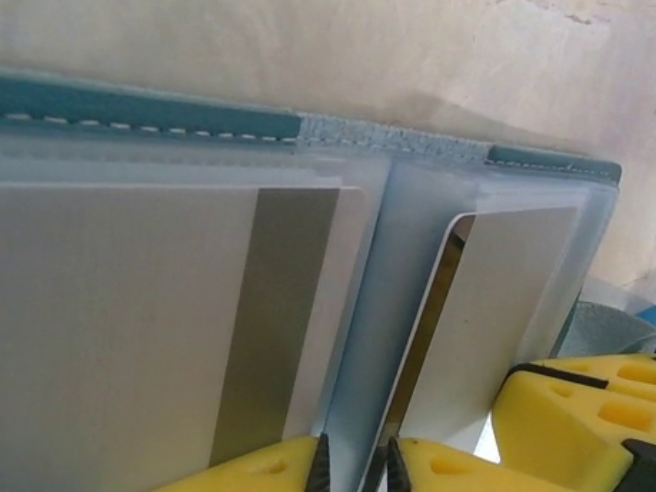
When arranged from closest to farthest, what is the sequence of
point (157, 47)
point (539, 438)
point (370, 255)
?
point (157, 47) → point (370, 255) → point (539, 438)

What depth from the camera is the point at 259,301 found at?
0.229 ft

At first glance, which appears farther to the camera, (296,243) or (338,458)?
(338,458)

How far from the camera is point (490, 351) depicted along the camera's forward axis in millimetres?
114

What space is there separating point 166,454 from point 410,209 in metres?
0.047

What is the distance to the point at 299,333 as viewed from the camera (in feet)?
0.254

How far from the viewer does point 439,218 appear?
84 millimetres

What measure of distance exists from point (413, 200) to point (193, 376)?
0.040 m

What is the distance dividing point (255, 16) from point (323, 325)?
0.041 meters

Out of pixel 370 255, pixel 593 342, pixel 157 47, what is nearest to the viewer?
pixel 157 47

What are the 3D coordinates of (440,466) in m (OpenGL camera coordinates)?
(0.016, -0.031, -0.077)

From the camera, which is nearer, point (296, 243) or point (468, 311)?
point (296, 243)

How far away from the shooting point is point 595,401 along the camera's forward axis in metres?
0.113

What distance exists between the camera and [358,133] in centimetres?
8.2

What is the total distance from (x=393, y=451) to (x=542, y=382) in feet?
0.168

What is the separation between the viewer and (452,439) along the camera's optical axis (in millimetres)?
120

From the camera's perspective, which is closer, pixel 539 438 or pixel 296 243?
pixel 296 243

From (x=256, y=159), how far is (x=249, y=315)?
0.063 feet

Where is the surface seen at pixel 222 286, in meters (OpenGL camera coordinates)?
(-0.012, -0.005, -0.065)

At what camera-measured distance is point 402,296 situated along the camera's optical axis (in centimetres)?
8.5

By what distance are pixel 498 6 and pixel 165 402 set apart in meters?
0.078

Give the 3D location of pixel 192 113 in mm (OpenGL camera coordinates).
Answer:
(-15, 15, -63)

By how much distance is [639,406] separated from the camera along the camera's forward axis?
11.1cm
